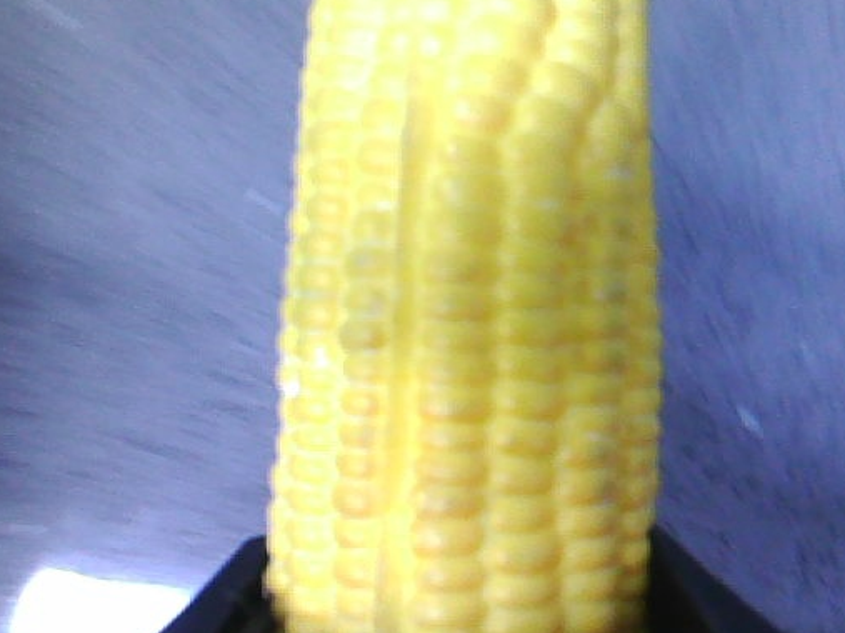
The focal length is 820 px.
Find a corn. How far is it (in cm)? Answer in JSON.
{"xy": [467, 467], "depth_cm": 8.0}
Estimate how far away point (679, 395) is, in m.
0.242
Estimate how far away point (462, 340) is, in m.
0.080
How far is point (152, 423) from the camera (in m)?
0.246
